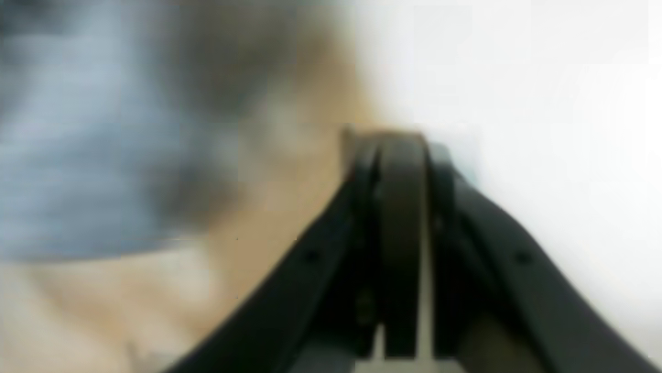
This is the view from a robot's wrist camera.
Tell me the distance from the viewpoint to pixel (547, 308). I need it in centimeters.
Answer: Approximately 6.6 centimetres.
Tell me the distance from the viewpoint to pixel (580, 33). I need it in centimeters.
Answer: Approximately 10.4 centimetres.
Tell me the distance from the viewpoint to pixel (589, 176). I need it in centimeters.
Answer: Approximately 10.8 centimetres.
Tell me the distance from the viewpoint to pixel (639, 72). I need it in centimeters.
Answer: Approximately 10.0 centimetres.
